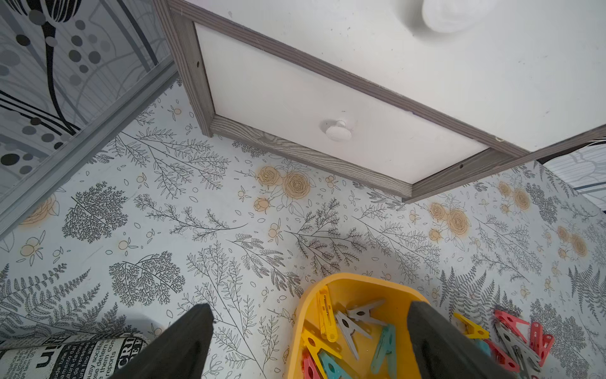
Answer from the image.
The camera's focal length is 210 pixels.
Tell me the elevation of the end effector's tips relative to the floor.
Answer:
Approximately 180 mm.
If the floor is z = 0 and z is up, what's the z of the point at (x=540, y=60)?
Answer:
Approximately 224 mm.
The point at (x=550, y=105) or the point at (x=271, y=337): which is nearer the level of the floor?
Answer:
The point at (x=271, y=337).
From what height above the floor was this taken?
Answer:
Approximately 282 mm.
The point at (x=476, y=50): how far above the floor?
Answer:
Approximately 215 mm.
